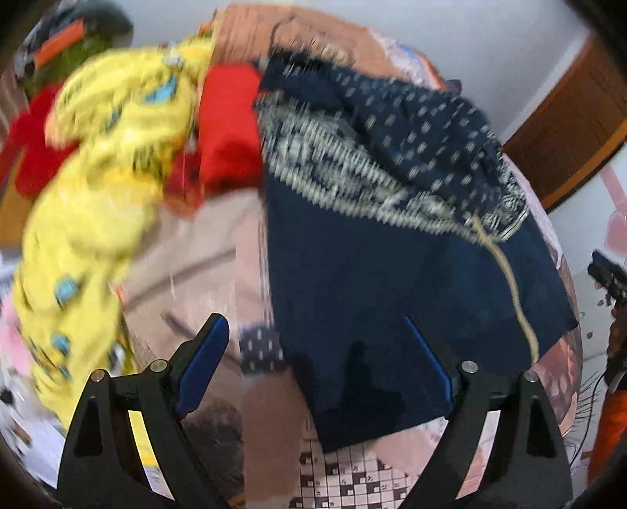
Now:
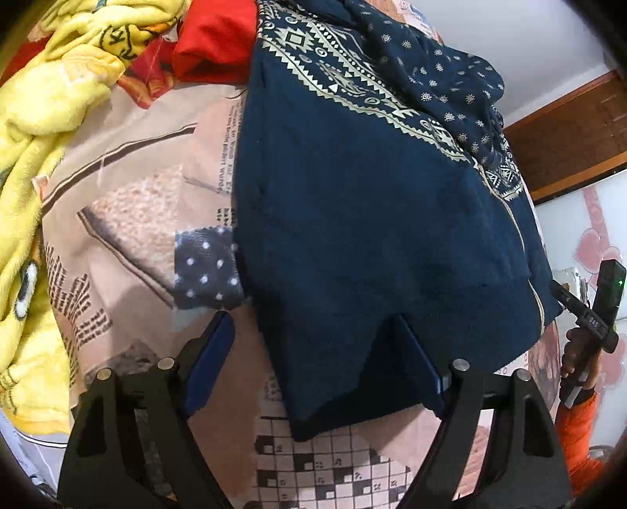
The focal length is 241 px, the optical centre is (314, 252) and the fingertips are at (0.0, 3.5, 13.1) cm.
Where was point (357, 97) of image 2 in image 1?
[353, 197]
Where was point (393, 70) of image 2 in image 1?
[382, 154]
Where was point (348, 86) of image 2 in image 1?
[345, 186]
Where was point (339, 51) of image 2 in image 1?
[334, 145]
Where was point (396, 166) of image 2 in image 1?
[389, 257]
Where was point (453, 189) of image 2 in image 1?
[436, 263]
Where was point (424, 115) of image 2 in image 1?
[414, 191]
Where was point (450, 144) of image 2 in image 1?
[440, 211]
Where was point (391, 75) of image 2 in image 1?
[382, 156]
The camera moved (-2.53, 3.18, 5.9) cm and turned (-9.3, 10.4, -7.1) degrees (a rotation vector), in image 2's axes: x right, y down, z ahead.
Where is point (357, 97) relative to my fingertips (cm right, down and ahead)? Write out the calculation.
Match in image 1: (353, 197)
Lens distortion: too large to triangulate
Depth by eye ~ 16.0 cm
Right of the camera ~ 3.5 cm
Down from the camera ~ -12.3 cm
Offset = (right, down, depth) - fingertips = (3.5, -12.3, 16.0) - (0.0, 3.5, 13.1) = (3.5, -15.8, 2.9) cm
If I closed now, would that point be between the fingertips? no
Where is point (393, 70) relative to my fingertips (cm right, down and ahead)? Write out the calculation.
Match in image 1: (382, 154)
Lens distortion: too large to triangulate
Depth by eye ~ 17.3 cm
Right of the camera ~ 7.6 cm
Down from the camera ~ -17.5 cm
Offset = (right, down, depth) - fingertips = (7.6, -17.5, 17.3) - (0.0, 3.5, 13.1) = (7.6, -21.0, 4.2) cm
If I closed now, would that point be between the fingertips? no
